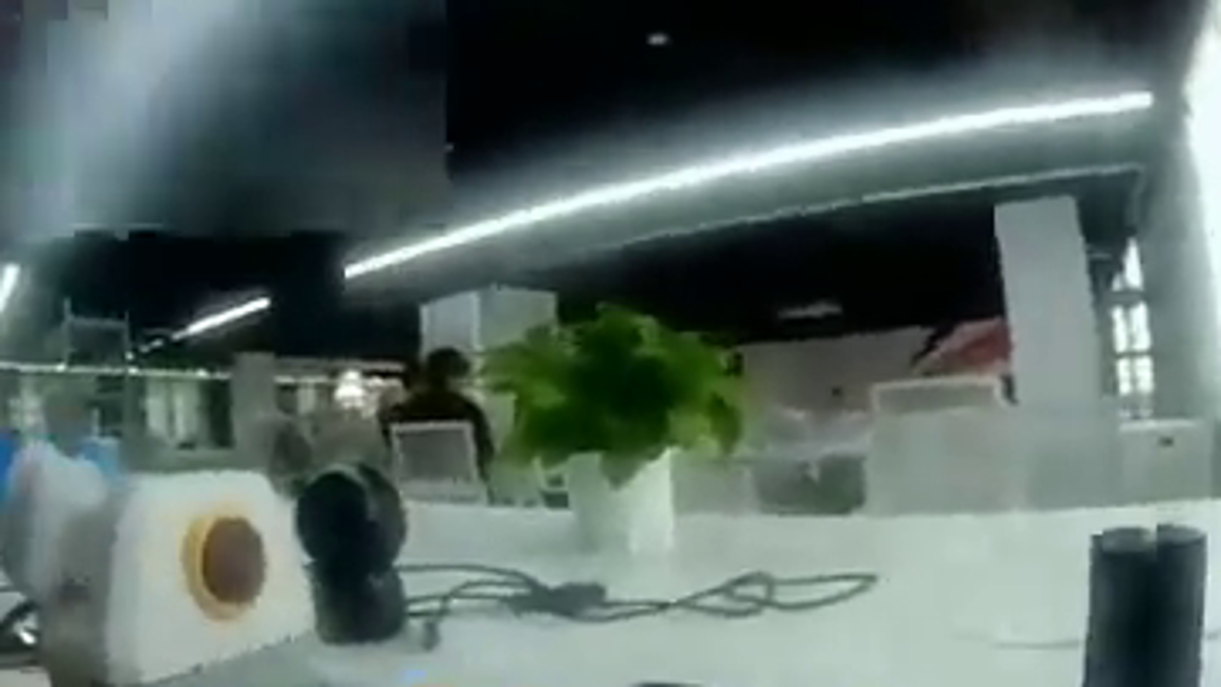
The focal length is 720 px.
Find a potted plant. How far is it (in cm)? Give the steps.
Pixel: (613, 394)
Endpoints: (503, 346), (672, 458)
Span in the image = √((672 − 503)² + (458 − 346)²) = 203 px
True span ≈ 27.1 cm
Depth = focal length × true span ÷ span in the image = 720 × 27.1 ÷ 203 = 96.1 cm
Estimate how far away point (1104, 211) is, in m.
4.96
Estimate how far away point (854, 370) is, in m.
5.49
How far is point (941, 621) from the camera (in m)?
0.51
